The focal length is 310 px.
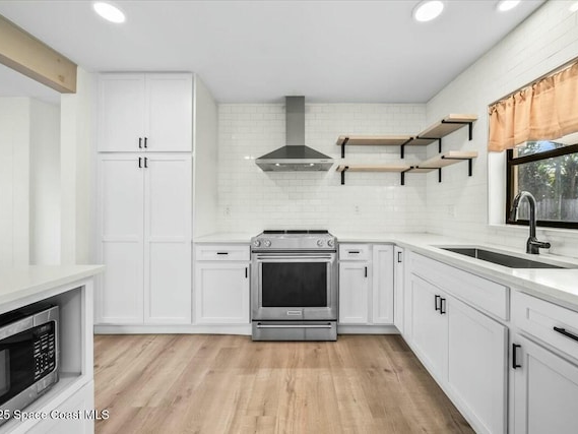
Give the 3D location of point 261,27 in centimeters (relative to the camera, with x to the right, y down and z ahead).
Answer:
(-20, -136, 222)

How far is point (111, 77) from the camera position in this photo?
299cm

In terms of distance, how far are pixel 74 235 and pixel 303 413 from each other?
2.50 meters

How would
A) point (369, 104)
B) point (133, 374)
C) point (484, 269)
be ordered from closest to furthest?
point (484, 269) → point (133, 374) → point (369, 104)

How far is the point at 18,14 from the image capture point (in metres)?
2.16

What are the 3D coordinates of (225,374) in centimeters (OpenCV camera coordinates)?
(-47, 117, 230)

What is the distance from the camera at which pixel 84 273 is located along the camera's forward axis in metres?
1.18

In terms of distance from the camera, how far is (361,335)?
9.88ft

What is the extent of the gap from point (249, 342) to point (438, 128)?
270cm

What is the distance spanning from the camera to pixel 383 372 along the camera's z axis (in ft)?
7.52

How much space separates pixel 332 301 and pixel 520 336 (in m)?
1.78

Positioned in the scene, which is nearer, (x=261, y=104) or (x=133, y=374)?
(x=133, y=374)

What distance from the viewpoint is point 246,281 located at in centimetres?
298

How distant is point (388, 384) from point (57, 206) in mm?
4194

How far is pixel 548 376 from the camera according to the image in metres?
1.06

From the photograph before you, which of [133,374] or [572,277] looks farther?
[133,374]

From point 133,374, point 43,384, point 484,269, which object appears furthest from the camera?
point 133,374

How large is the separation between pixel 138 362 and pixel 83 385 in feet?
4.74

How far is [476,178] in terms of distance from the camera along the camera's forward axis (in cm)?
261

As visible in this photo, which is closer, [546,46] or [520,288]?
[520,288]

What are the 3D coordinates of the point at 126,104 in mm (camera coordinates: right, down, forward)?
(-1561, -1085, 2998)

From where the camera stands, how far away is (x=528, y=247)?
5.96 ft

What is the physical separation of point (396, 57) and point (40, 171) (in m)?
4.20
